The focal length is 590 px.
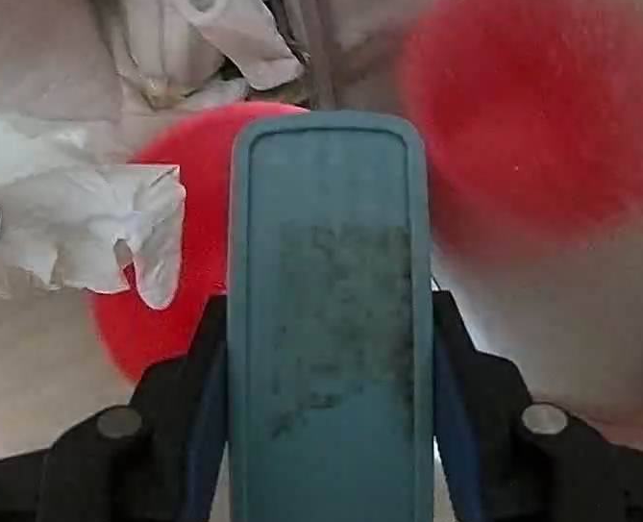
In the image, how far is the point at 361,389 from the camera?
0.097 m

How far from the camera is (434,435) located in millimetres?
98

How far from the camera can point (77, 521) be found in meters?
0.061

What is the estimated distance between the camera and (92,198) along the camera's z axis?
183 millimetres

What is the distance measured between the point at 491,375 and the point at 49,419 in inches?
24.92

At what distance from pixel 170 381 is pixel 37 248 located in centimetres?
11.1

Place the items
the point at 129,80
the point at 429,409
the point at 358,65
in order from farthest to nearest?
the point at 129,80
the point at 358,65
the point at 429,409

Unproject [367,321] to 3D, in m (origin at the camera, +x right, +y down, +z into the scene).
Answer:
(0.008, 0.010, 0.098)

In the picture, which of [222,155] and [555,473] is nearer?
[555,473]

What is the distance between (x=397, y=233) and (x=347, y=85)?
332 mm

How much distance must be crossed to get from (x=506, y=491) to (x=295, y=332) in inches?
1.71

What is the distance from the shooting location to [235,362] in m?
0.097

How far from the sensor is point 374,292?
9.9cm

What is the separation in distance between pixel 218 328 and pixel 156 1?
0.388 metres

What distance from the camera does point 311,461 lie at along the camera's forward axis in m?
0.096

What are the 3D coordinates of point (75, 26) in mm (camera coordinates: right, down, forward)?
(-201, -182, 411)

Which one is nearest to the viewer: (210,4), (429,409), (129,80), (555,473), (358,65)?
(555,473)

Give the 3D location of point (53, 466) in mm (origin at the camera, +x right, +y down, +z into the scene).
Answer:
(-35, 29, 69)

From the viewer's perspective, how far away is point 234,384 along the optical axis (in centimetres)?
9.7

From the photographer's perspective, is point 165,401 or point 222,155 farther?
point 222,155

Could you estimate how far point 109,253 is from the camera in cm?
18.6

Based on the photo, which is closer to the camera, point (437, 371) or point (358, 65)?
point (437, 371)

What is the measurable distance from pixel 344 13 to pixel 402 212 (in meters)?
0.250
